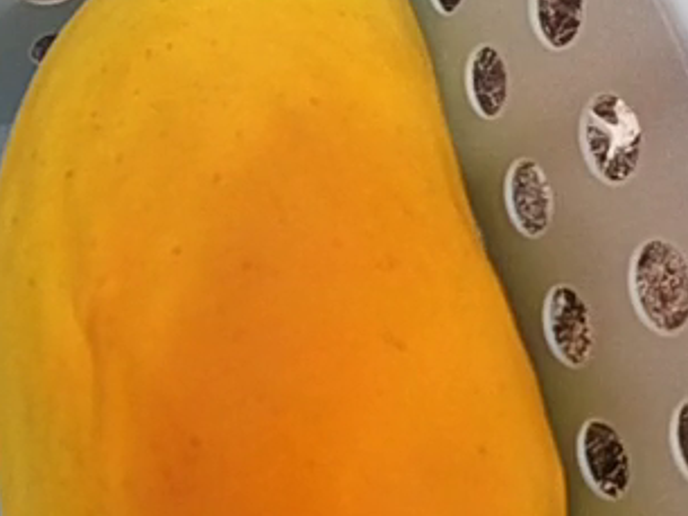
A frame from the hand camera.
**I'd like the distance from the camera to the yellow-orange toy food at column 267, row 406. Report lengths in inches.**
2.3

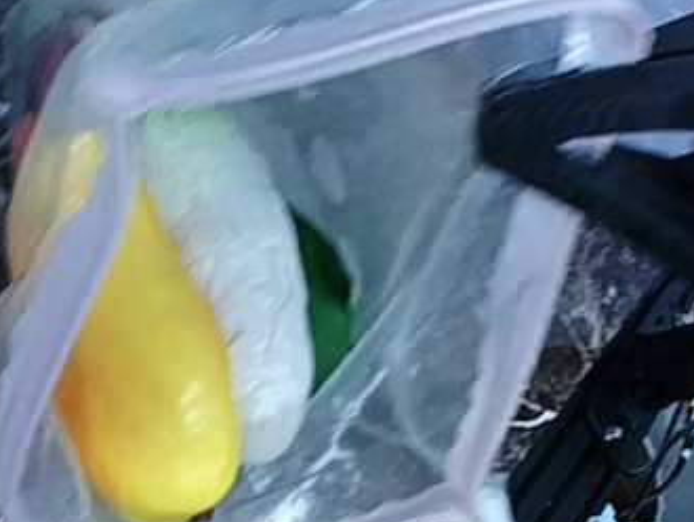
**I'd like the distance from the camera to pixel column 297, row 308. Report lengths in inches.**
9.4

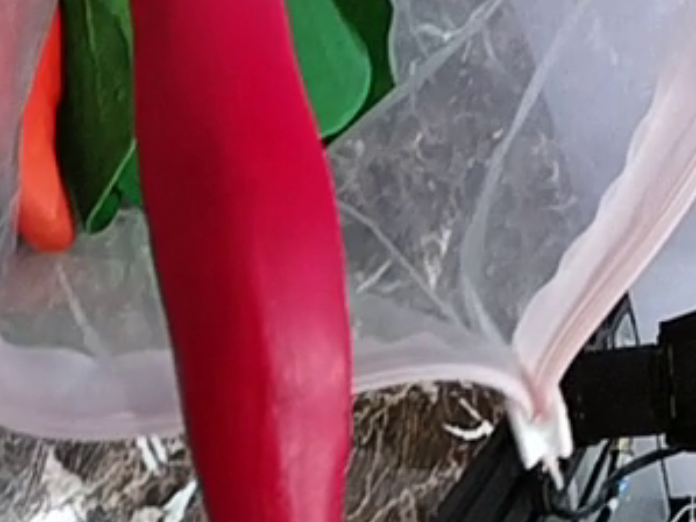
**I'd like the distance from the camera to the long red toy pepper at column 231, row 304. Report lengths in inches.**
3.2

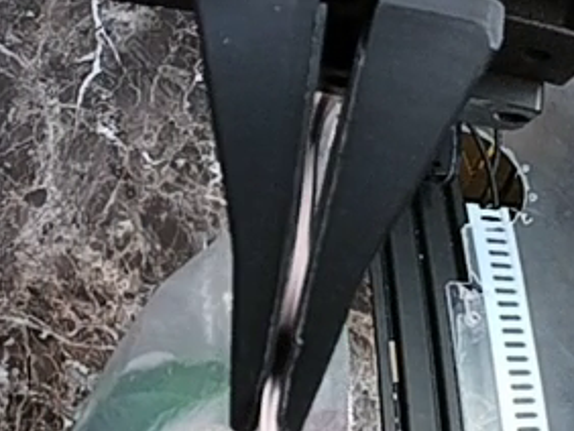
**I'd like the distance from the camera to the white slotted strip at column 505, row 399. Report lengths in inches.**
18.3

